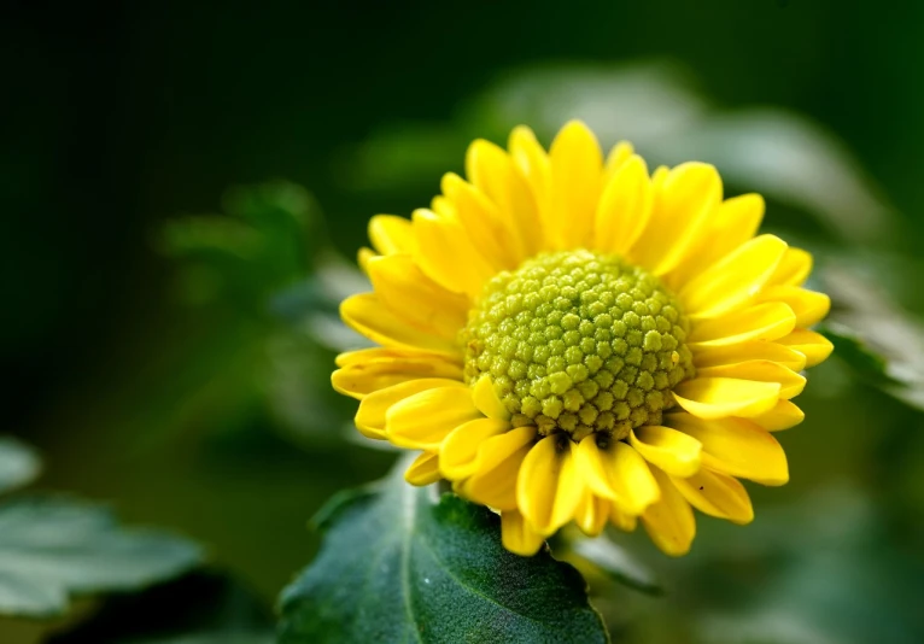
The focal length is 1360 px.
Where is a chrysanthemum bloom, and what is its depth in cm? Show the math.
Position in the image: (583, 339)
Edges: (344, 303), (825, 357)
Size in pixels = sqrt((825 - 344)**2 + (357 - 303)**2) = 484 px
True size ~ 3.5 cm
Depth = focal length * true size / size in pixels = 1360 * 3.5 / 484 = 9.8 cm
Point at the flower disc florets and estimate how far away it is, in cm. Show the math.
Position in the image: (578, 343)
Edges: (467, 326), (691, 362)
Size in pixels = sqrt((691 - 467)**2 + (362 - 326)**2) = 227 px
True size ~ 1.7 cm
Depth = focal length * true size / size in pixels = 1360 * 1.7 / 227 = 10.2 cm
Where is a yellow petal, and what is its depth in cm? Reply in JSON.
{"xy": [389, 370], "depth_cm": 10.1}
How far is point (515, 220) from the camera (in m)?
0.108
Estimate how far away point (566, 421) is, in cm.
9.7
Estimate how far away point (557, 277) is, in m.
0.103
